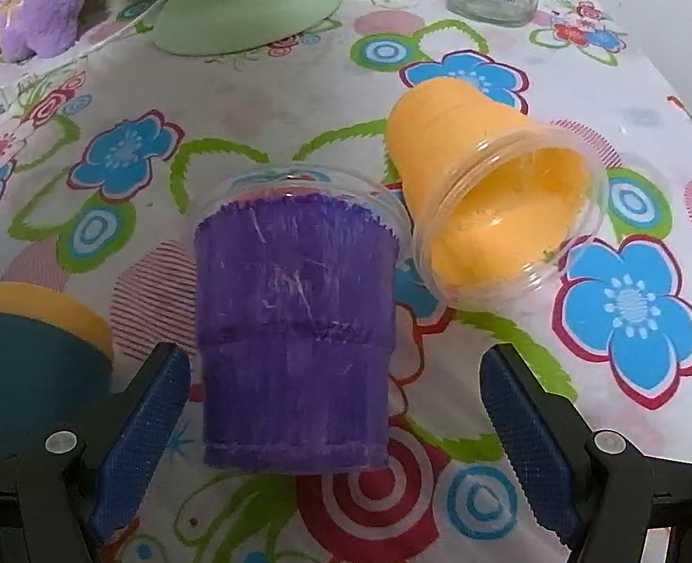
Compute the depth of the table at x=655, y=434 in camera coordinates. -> 0.136 m
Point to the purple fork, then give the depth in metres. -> No purple fork in view, so I can't say.
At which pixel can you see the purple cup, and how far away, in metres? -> x=294, y=331, 0.110 m
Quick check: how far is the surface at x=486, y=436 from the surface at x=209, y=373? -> 0.095 m
